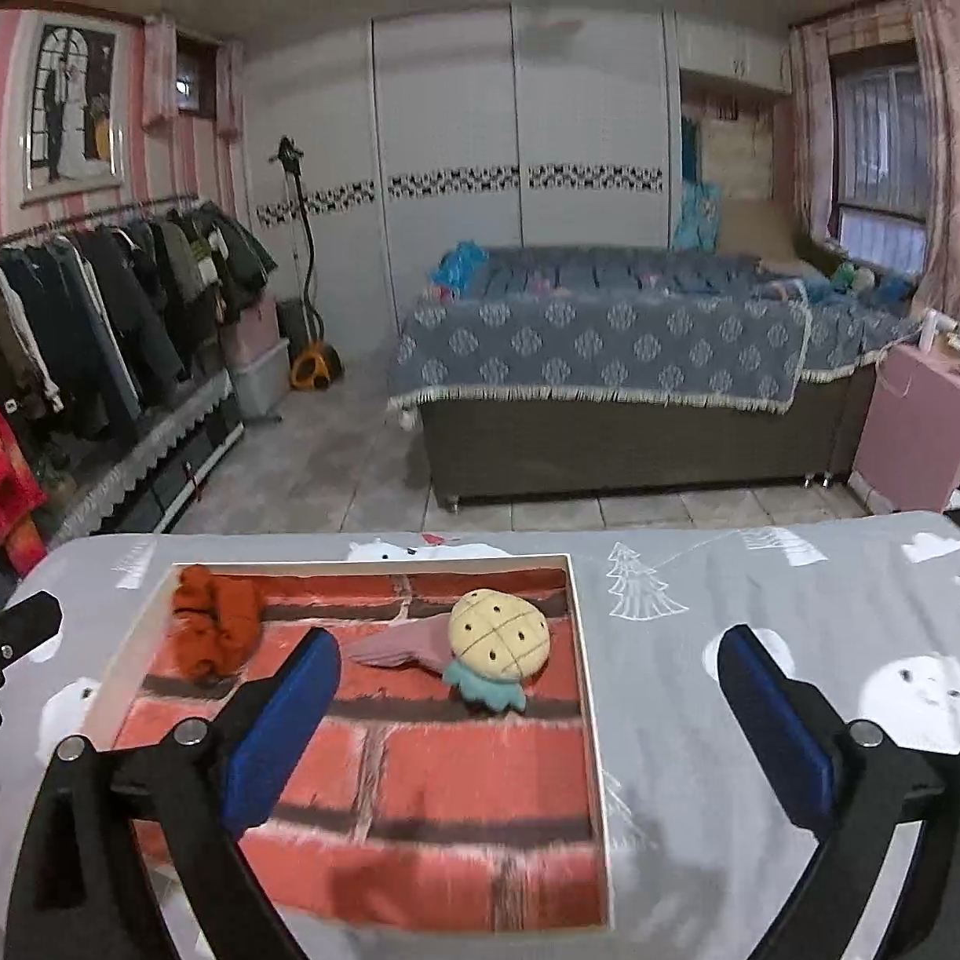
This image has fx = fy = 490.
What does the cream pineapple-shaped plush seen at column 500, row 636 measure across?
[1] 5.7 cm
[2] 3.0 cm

[1]

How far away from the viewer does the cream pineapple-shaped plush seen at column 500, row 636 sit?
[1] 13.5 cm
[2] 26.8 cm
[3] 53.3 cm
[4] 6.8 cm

[2]

